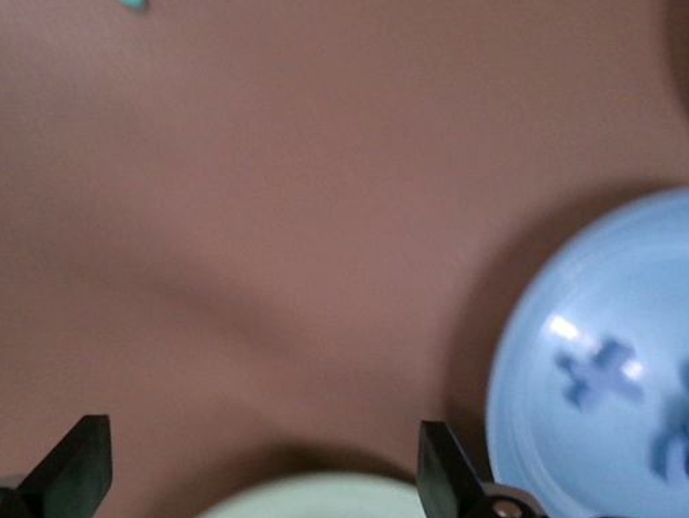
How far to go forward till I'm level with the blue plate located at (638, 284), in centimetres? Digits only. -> 8.3
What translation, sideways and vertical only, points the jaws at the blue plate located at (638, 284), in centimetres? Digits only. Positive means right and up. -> (+16.9, +3.7)
